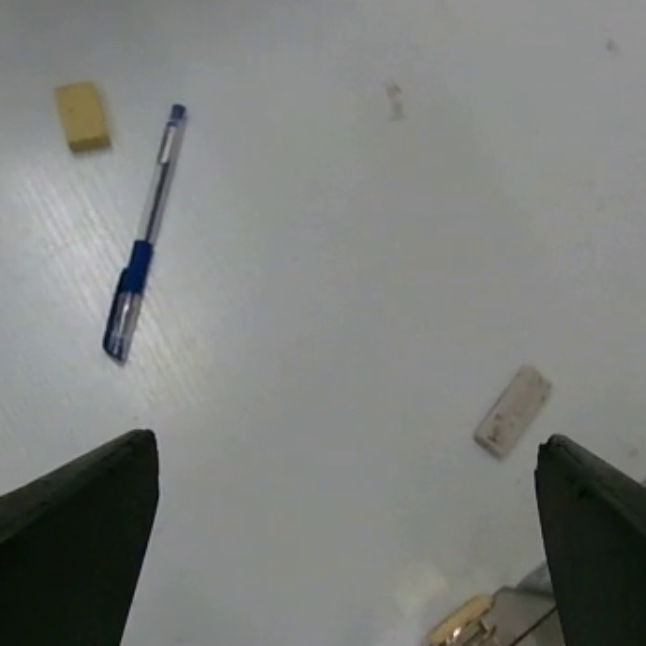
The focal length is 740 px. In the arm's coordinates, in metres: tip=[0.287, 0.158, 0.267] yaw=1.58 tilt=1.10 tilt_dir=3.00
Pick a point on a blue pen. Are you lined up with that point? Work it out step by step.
Blue pen: at (129, 286)
Where the gripper would land if lowered vertically: (231, 488)
Gap right in the image ≈ -0.058 m
Gap up in the image ≈ 0.105 m
Image right, in the arm's axes = (cos(yaw), sin(yaw)) = (cos(1.58), sin(1.58)) = (-0.009, 1.000)
Image up, in the arm's axes = (-sin(yaw), cos(yaw)) = (-1.000, -0.009)
Move = gap right × image right + gap up × image up = -0.058 × (-0.009, 1.000) + 0.105 × (-1.000, -0.009) = (-0.104, -0.059) m
Target = tip + move = (0.287, 0.158) + (-0.104, -0.059) = (0.183, 0.099) m
Length of the move = √((-0.104)² + (-0.059)²) = 0.120 m
Lined up (within 0.02 m)? 0.120 ≥ 0.02, so no
